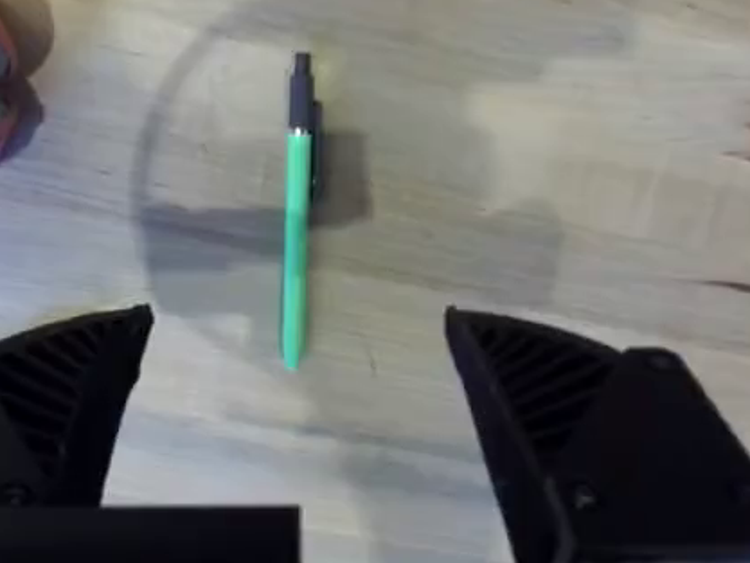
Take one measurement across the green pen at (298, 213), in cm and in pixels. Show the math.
True size ≈ 14.6 cm
Edge pixels: (291, 369), (306, 55)
Size in the image = √((306 - 291)² + (369 - 55)²) = 314 px
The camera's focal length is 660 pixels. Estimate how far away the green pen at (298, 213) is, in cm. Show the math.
Depth = focal length · true size / size in the image = 660 · 14.6 / 314 = 30.7 cm
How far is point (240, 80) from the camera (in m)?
0.287
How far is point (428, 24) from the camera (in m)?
0.282
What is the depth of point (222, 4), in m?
0.278
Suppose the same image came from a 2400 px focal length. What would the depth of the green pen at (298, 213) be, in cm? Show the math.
Depth = focal length · true size / size in the image = 2400 · 14.6 / 314 = 111.6 cm
